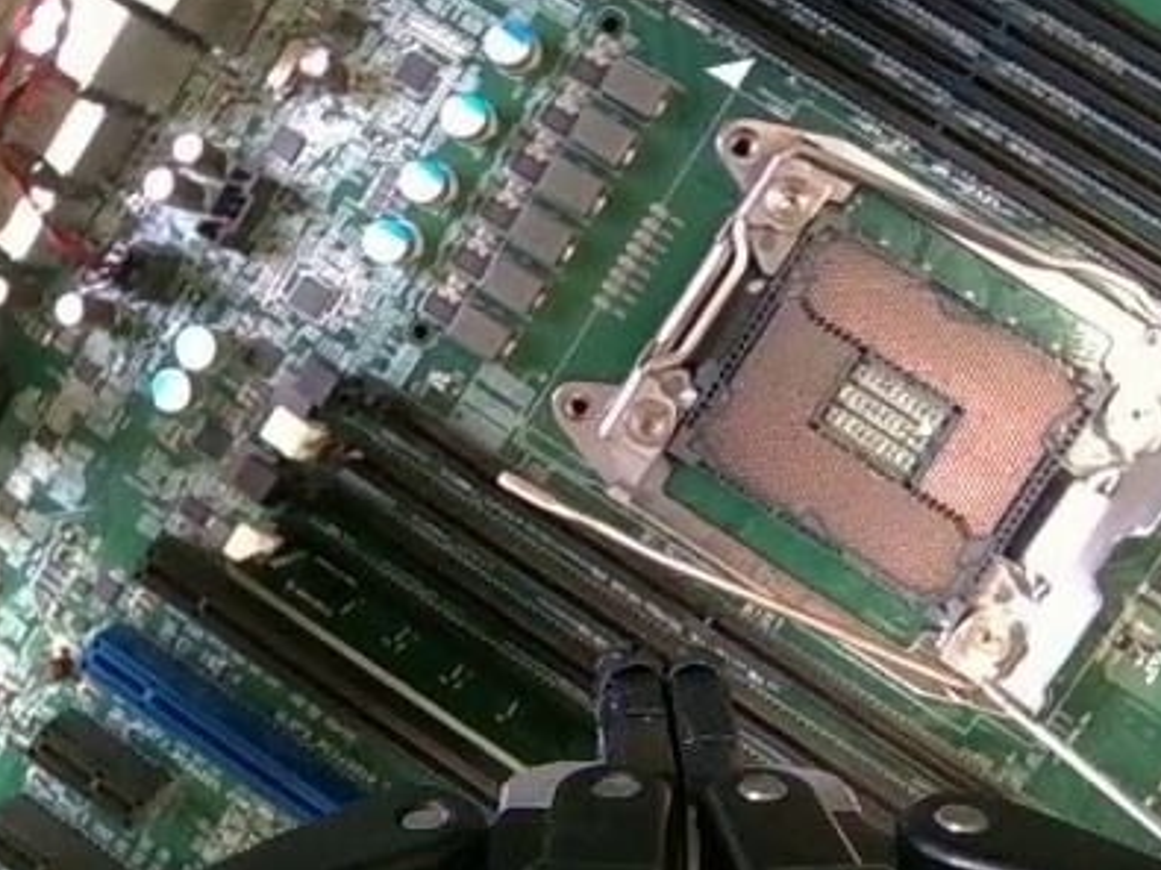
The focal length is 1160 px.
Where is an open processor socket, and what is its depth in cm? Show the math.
Position in the image: (889, 427)
Edge pixels: (681, 304), (1136, 531)
Size in the image = √((1136 − 681)² + (531 − 304)²) = 508 px
Physical size ≈ 8.5 cm
Distance = focal length × physical size ÷ size in the image = 1160 × 8.5 ÷ 508 = 19.4 cm
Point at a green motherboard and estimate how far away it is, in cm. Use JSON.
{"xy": [489, 39], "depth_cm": 20.5}
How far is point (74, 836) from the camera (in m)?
0.224
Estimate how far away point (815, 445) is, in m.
0.205
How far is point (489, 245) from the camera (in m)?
0.214
